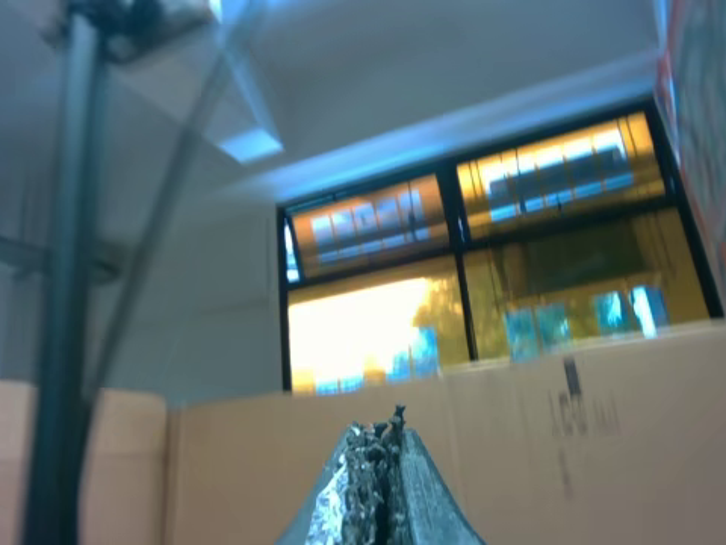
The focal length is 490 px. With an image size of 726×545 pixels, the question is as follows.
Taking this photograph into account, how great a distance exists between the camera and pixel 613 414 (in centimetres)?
80.5

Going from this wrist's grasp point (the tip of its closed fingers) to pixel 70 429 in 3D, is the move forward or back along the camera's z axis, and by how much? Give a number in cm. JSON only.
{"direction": "forward", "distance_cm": 10.5}

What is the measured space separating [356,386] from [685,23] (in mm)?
1953

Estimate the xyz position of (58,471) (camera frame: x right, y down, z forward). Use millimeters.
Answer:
(-116, 76, 192)

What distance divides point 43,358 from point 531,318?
285.3 cm

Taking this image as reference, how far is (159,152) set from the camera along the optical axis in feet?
12.217

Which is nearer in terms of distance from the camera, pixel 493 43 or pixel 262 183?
pixel 493 43

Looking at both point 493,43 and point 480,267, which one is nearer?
point 493,43

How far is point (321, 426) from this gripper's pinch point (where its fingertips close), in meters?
1.000

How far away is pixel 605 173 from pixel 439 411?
2408 mm

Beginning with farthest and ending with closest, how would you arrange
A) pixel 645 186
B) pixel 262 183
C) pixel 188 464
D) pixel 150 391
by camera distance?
pixel 150 391, pixel 262 183, pixel 645 186, pixel 188 464

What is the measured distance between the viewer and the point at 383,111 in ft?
9.385

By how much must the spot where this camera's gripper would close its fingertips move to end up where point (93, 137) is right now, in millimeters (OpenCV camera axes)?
(-134, -99, 145)

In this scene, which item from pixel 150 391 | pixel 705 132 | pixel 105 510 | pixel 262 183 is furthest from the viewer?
pixel 150 391

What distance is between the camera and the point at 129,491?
1.162m

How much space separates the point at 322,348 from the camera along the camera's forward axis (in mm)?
3277

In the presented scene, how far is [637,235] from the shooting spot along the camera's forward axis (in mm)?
2674

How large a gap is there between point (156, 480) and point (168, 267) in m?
2.828

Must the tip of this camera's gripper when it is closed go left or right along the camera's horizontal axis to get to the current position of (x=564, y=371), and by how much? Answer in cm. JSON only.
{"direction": "right", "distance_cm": 35.7}

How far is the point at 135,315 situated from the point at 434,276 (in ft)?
7.683

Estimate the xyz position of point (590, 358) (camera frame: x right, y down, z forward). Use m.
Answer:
(0.402, 0.151, 0.843)

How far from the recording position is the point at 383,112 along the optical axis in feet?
9.386

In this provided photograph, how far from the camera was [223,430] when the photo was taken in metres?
1.161

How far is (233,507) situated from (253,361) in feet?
7.539

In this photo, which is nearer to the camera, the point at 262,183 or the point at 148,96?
the point at 148,96

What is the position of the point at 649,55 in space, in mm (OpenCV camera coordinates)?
(1458, -1103, 2389)

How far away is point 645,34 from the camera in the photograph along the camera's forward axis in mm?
2350
